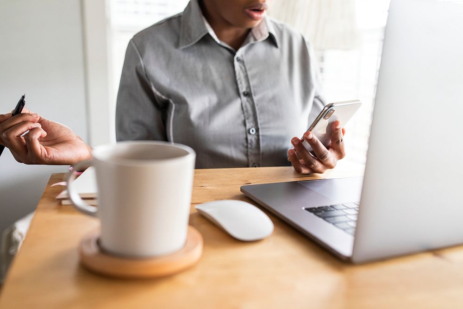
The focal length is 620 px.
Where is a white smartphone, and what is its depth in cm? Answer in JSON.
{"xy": [329, 119], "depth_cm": 100.6}
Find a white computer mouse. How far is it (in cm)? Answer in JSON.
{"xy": [237, 219], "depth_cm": 72.7}
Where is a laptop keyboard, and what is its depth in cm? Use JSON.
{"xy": [339, 215], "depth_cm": 76.7}
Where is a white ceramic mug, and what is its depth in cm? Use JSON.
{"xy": [140, 196], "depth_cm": 58.9}
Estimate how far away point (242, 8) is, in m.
1.198
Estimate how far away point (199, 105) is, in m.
1.232
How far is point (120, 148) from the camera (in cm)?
64.8
